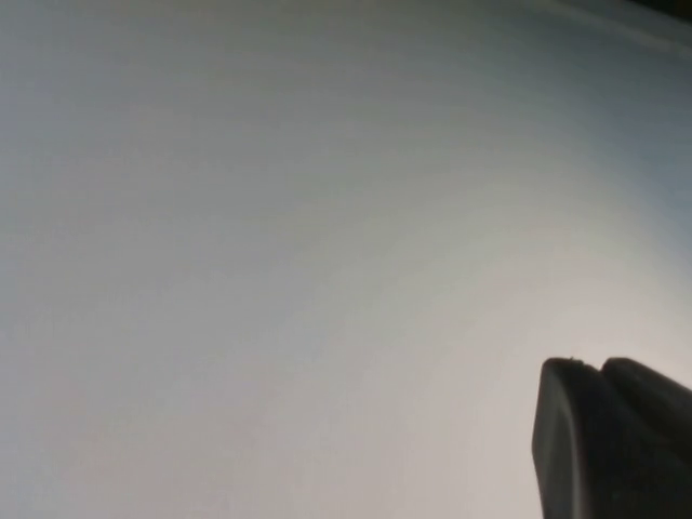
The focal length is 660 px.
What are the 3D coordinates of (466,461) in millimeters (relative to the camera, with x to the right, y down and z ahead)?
(66, 109, 368)

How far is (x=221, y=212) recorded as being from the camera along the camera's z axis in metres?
0.40

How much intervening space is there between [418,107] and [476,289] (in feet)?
0.49

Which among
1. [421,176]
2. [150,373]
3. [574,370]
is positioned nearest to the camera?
[574,370]

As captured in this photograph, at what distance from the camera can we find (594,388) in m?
0.10

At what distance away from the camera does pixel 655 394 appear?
0.331 ft

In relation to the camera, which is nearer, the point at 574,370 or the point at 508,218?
the point at 574,370

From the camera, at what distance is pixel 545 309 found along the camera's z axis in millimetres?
428

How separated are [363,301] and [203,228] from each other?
105mm

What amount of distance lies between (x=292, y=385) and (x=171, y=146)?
169 mm

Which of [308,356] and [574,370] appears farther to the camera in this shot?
[308,356]

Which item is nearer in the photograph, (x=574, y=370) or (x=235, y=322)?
(x=574, y=370)

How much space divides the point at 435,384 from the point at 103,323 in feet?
0.61

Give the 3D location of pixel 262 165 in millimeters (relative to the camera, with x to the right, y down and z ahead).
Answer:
(-55, -64, 422)

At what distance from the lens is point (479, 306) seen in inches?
16.33

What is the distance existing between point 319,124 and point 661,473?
1.291ft

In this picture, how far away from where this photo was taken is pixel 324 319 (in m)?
0.38

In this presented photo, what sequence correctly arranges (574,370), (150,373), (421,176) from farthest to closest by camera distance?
1. (421,176)
2. (150,373)
3. (574,370)

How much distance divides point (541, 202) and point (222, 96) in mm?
235

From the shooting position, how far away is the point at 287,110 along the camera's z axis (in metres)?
0.45

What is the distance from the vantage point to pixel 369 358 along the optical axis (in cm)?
37.9

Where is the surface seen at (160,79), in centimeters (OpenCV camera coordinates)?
(-12.3, -12.3, 43.4)

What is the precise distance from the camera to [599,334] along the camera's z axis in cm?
43.3
